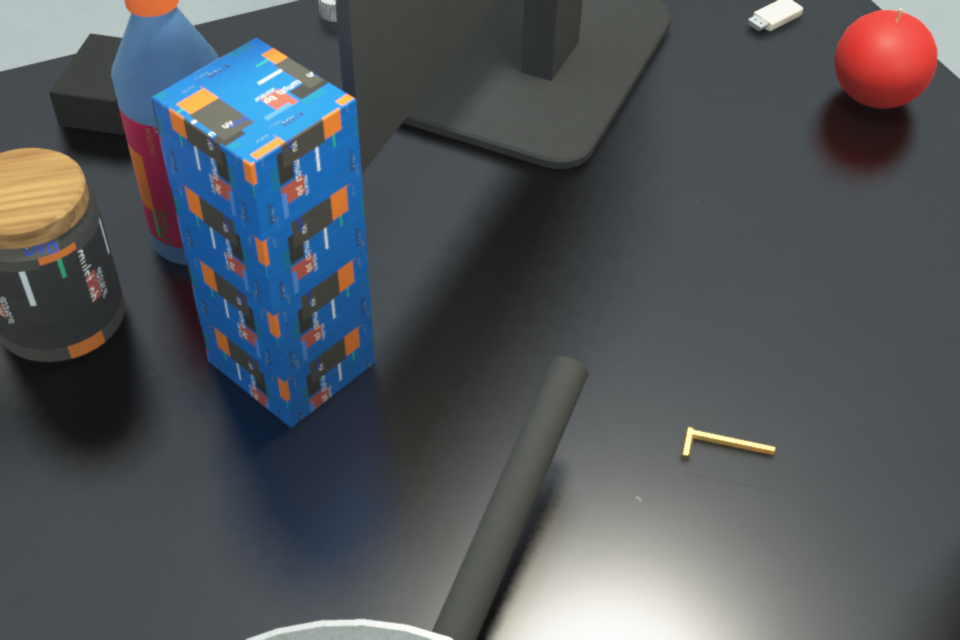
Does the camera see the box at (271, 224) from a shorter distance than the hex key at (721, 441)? Yes.
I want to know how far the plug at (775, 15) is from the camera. 40.5 in.
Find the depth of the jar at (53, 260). 28.5 in.
